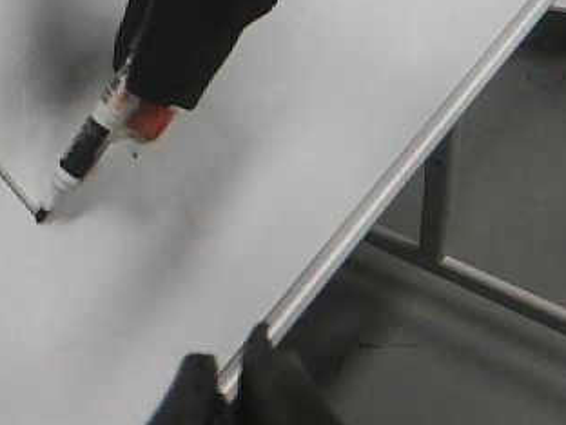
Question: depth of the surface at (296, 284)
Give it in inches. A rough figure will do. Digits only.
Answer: 21

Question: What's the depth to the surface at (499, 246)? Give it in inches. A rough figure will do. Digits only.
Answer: 60

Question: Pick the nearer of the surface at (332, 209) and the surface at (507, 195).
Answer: surface at (332, 209)

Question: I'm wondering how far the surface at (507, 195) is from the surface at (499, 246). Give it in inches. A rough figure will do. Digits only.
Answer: 5

